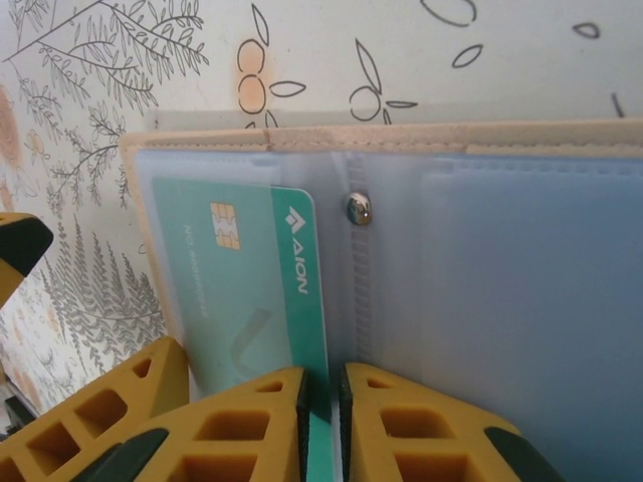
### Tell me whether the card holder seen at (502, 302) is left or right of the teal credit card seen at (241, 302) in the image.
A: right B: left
A

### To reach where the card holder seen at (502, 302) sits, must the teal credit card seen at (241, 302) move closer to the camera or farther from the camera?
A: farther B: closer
B

